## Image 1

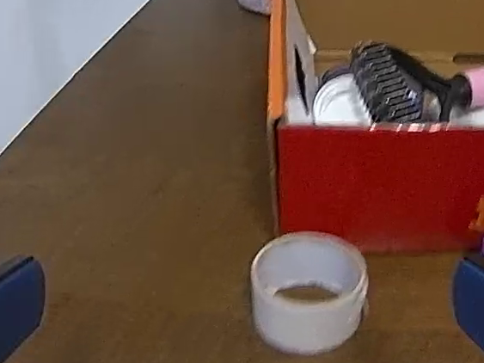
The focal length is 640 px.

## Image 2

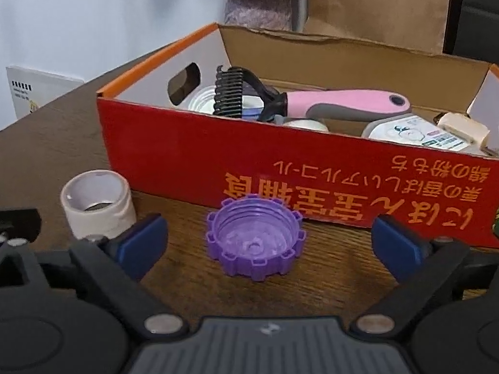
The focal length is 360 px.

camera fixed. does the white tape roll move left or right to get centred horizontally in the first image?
left
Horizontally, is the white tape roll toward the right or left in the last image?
left
